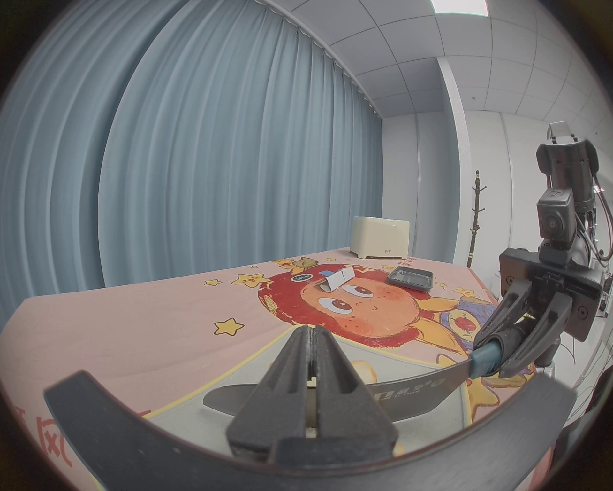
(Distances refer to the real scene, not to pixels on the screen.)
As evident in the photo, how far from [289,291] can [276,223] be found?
34.03 inches

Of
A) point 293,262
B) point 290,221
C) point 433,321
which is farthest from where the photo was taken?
point 290,221

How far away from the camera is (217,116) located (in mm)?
716

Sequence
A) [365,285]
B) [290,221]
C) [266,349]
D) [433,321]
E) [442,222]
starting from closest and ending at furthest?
1. [266,349]
2. [433,321]
3. [365,285]
4. [290,221]
5. [442,222]

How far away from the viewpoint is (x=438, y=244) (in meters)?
2.143

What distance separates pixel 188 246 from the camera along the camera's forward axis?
71.9cm

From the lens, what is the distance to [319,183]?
1.394 meters

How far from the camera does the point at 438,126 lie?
6.146ft

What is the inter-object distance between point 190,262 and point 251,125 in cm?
86.7

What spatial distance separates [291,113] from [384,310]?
4.437 ft

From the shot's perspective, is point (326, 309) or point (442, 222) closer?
point (326, 309)

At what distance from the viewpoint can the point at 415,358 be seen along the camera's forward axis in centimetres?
13.6

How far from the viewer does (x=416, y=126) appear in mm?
2098

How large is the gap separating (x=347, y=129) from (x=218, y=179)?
155.7 centimetres

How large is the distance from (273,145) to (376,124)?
2268mm

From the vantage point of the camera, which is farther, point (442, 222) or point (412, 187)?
point (412, 187)

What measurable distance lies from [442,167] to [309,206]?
7.653 feet

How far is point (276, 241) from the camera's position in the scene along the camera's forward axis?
3.742 ft

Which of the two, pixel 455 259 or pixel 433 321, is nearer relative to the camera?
pixel 433 321

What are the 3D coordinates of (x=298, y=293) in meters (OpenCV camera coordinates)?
(-0.012, 0.090, 0.299)

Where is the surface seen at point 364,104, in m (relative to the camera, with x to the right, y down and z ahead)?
(0.858, -2.031, 1.900)

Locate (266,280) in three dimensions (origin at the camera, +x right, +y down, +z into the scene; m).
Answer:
(-0.084, 0.078, 0.350)

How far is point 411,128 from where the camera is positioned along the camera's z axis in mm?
2171
